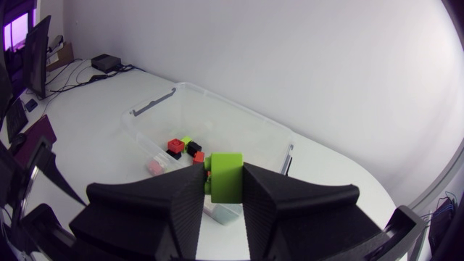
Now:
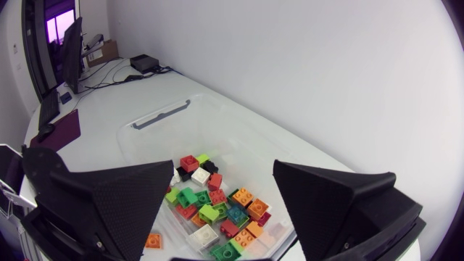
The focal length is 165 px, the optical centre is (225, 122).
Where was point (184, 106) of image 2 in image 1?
[170, 94]
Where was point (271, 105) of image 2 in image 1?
[233, 92]
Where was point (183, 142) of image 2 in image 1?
[170, 127]
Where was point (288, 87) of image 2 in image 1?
[248, 75]
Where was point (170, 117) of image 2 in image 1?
[159, 103]
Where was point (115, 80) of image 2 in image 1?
[79, 81]
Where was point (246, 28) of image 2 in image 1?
[210, 26]
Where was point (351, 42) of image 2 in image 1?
[303, 37]
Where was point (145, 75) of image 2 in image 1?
[109, 74]
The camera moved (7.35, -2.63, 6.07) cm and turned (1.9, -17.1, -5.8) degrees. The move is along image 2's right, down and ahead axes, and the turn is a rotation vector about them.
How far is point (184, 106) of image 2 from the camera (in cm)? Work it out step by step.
Match in image 1: (170, 94)
Lens distortion: small
Corrected for the turn = (170, 94) rotated by (-1.9, 17.1, 5.8) degrees = (224, 98)
Disparity in x = 224 − 184 = 40 px
Pixels from centre = 224 − 225 = -1 px
Depth = (focal length × move right − pixels from centre × move ahead) ÷ disparity = (165 × 7.35 − (-1) × 6.07) ÷ 40 = (1212.75 − (-6.07)) ÷ 40 = 1218.82 ÷ 40 = 30.5 cm
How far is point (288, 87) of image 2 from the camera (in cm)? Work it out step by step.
Match in image 1: (248, 75)
Lens distortion: too large to triangulate
Depth ≈ 46.8 cm
